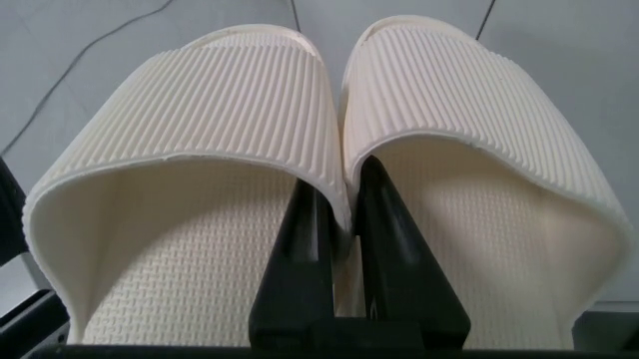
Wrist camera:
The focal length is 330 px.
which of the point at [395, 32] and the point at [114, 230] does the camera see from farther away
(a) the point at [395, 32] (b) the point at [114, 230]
(a) the point at [395, 32]
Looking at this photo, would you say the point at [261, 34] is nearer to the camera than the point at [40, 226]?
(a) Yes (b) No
(b) No
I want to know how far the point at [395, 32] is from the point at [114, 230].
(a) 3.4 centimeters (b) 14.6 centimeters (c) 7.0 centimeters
(b) 14.6 centimeters
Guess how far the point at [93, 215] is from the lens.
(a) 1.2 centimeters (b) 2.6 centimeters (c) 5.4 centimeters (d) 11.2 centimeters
(d) 11.2 centimeters
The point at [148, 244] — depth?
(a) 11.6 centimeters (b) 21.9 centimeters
(a) 11.6 centimeters
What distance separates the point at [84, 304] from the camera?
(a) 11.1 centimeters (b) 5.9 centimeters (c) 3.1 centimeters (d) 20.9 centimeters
(a) 11.1 centimeters
